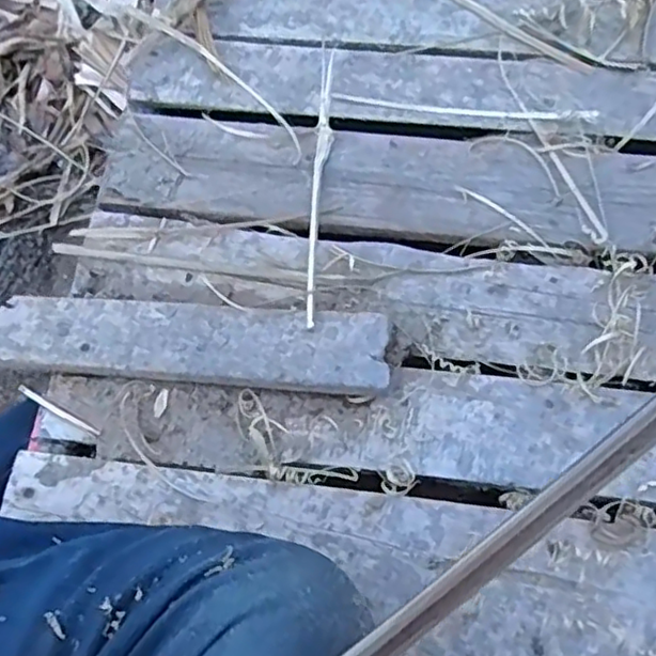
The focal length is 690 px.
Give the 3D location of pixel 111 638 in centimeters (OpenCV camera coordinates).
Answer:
(-9.4, 13.4, 28.9)

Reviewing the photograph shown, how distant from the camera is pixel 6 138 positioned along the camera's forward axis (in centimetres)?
95.3

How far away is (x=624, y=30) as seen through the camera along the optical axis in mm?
608

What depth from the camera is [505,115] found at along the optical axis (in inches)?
22.55

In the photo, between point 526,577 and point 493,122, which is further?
point 493,122

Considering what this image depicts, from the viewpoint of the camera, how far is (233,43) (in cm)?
61.4

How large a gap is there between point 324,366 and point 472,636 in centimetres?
18.7

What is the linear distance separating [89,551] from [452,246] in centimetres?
33.5

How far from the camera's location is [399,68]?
60.0 centimetres

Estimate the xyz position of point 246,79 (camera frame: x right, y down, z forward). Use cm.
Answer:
(-7.0, -21.2, 59.2)

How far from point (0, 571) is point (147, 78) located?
16.56 inches

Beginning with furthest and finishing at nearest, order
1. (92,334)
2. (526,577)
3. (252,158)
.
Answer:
(252,158), (92,334), (526,577)

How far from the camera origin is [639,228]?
52.1 centimetres

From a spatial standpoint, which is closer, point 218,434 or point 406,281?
point 218,434

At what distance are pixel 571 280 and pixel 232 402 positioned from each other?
0.261 m

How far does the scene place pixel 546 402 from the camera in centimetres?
46.7

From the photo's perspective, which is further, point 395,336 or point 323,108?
point 323,108

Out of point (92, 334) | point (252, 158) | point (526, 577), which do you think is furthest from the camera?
point (252, 158)

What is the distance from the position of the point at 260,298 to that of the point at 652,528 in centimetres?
29.8

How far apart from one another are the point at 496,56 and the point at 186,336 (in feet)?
1.187

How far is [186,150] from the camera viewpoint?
0.558 m

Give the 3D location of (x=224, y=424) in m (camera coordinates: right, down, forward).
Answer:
(-0.070, 0.065, 0.459)

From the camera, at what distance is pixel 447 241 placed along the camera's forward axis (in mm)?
528
